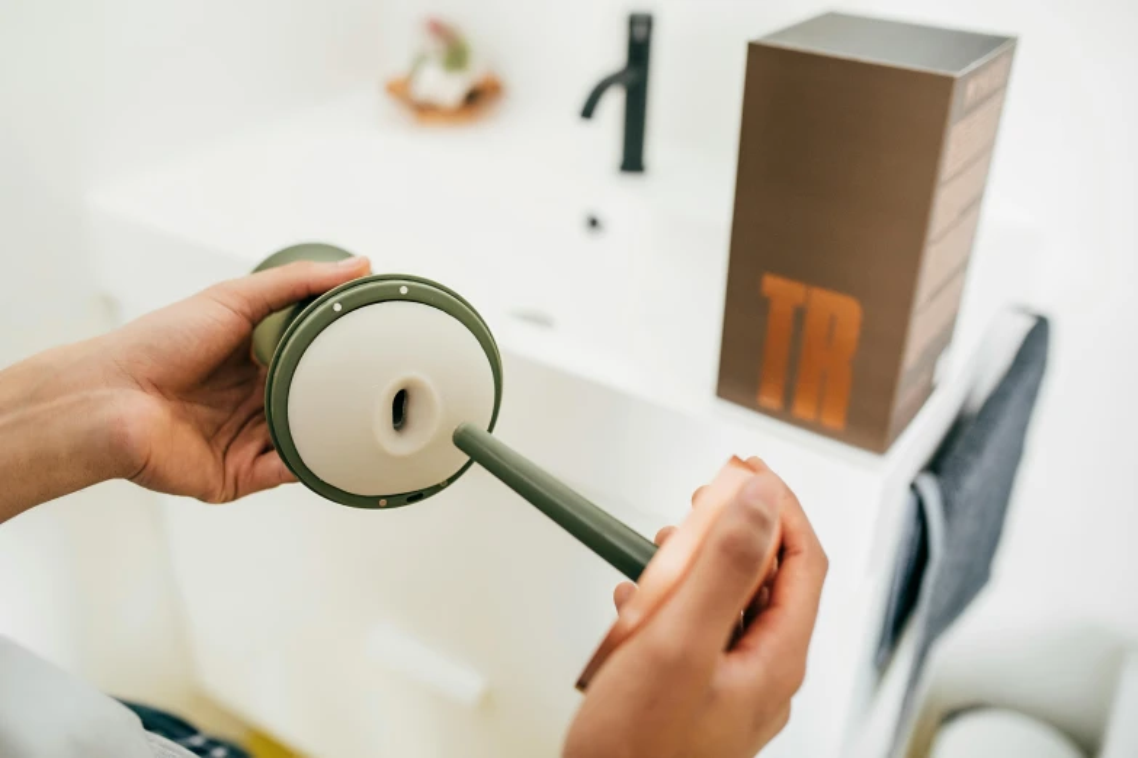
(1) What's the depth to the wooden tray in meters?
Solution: 1.52 meters
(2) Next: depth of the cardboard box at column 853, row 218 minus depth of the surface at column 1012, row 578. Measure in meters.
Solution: -0.48 meters
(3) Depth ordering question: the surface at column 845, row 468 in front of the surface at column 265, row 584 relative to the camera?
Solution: yes
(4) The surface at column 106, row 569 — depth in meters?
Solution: 1.48 meters
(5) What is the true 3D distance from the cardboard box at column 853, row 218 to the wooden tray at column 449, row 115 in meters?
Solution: 0.67 meters
